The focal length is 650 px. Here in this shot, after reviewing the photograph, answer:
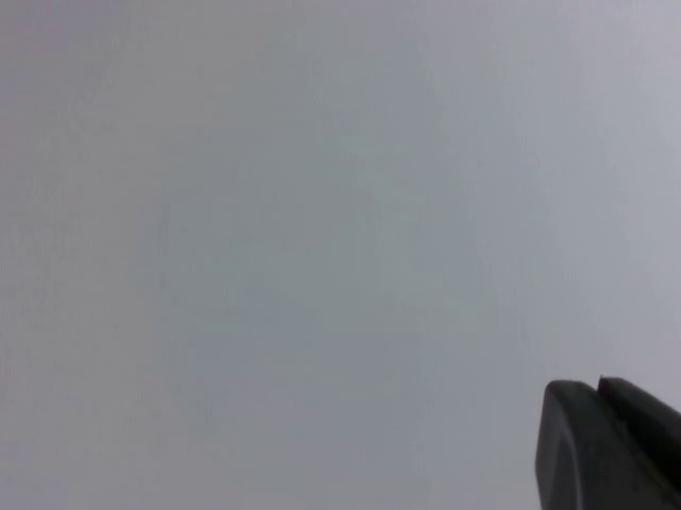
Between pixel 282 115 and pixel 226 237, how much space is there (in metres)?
0.092

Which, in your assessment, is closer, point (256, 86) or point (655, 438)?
point (655, 438)

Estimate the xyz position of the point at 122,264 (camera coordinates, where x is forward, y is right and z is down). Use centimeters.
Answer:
(44.2, -14.9, 0.2)

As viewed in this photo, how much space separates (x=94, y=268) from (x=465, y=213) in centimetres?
25.6

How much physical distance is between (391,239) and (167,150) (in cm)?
16.4

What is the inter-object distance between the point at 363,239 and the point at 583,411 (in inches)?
13.66

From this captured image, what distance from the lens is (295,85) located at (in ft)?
1.450

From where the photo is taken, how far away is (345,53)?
442 millimetres

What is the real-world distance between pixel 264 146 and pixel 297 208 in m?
0.048

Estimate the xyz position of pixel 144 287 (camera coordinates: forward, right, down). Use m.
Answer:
(0.442, -0.135, 0.017)

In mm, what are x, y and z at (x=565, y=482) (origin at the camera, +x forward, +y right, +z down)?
(102, 35, 35)

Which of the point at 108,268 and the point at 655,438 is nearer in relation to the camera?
the point at 655,438

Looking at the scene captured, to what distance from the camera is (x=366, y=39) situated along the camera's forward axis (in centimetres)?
44.3

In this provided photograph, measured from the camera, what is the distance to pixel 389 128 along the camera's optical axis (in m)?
0.443

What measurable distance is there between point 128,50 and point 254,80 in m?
0.087

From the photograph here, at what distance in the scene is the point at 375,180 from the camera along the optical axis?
0.443 m

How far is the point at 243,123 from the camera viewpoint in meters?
0.442

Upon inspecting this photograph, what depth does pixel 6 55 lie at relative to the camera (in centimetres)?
43.7

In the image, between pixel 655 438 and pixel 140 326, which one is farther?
pixel 140 326

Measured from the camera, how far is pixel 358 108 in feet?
1.452

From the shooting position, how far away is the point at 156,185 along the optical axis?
0.442 m
